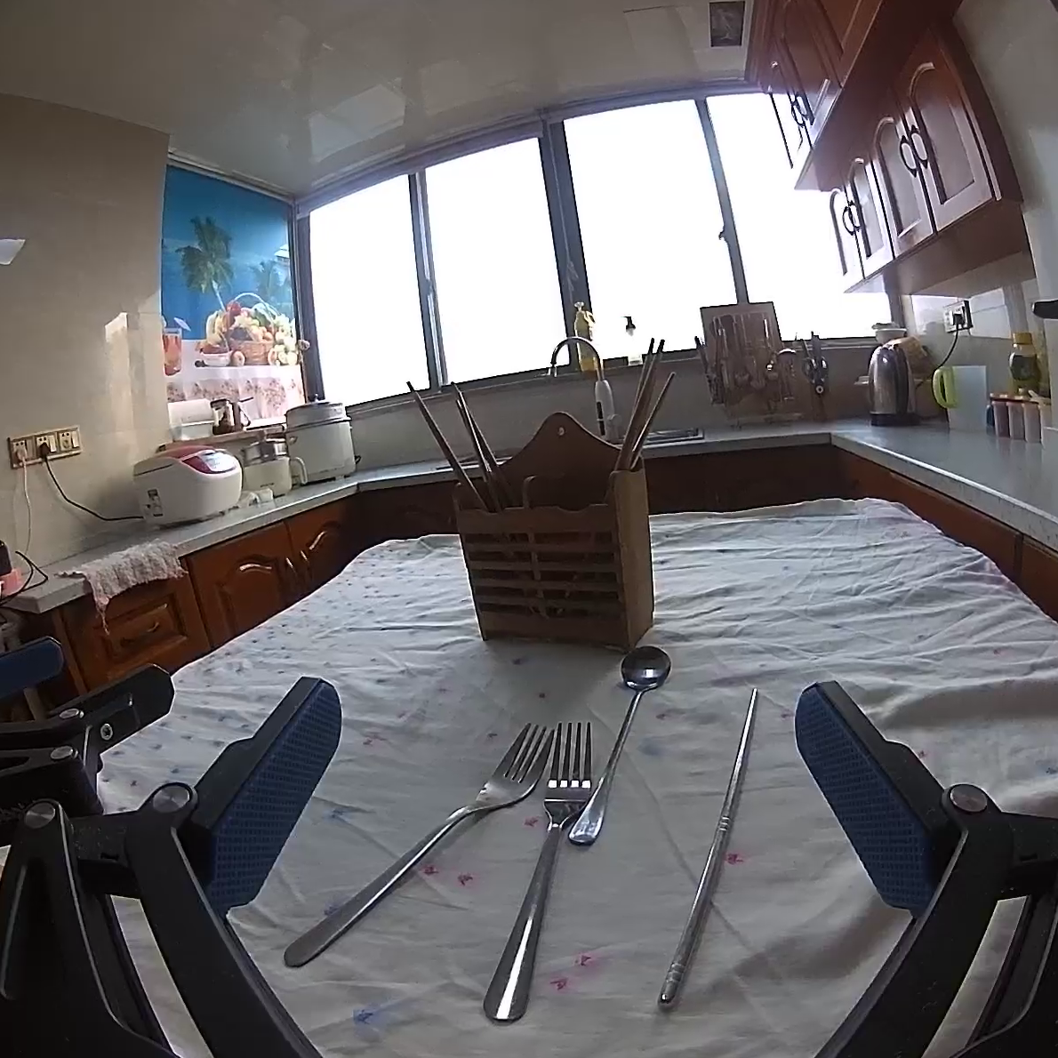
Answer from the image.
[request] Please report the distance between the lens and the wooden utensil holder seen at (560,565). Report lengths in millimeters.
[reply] 424 millimeters.
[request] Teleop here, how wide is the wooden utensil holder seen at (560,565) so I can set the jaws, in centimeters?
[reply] 15.8 centimeters.
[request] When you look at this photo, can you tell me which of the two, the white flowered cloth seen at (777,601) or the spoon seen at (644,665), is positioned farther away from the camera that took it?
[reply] The white flowered cloth.
